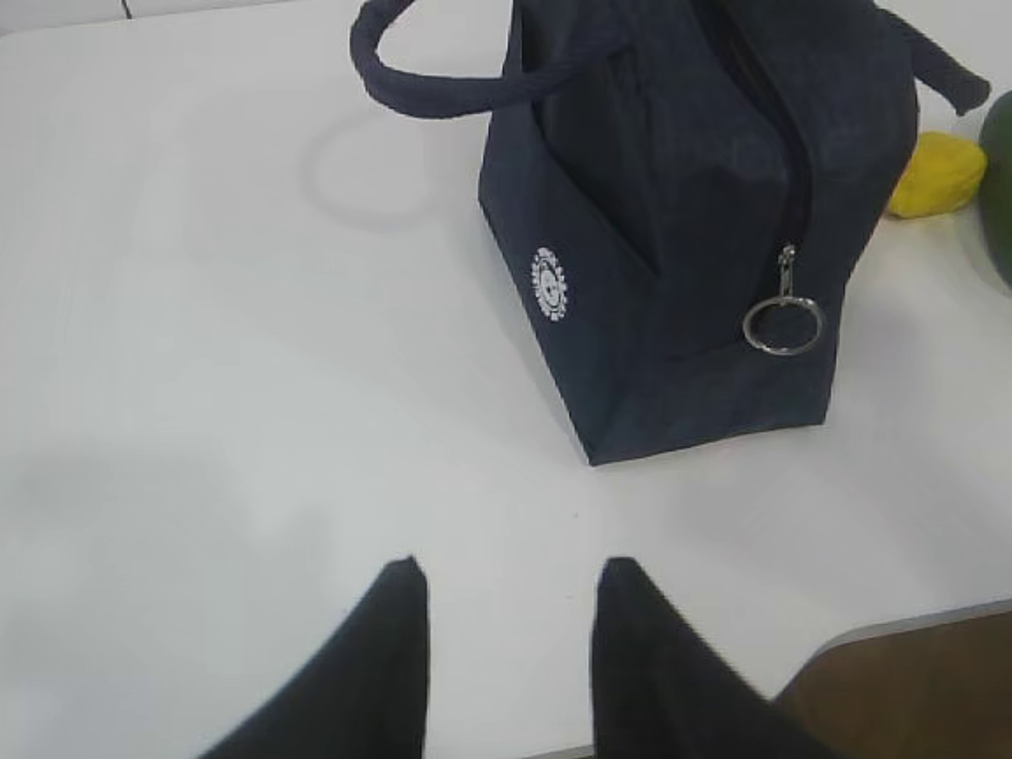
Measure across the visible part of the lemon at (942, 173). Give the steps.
True size: about 5.1 cm
Endpoints: (924, 216), (959, 137)
Size in the image = sqrt((959 - 924)^2 + (216 - 137)^2) = 86 px
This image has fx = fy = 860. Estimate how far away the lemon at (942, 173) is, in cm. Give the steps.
Depth = focal length * true size / size in the image = 860 * 5.1 / 86 = 51.0 cm
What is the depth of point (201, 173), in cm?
54.9
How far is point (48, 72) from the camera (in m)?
0.620
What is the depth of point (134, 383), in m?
0.444
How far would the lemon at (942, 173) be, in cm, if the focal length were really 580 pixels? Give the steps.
Depth = focal length * true size / size in the image = 580 * 5.1 / 86 = 34.4 cm
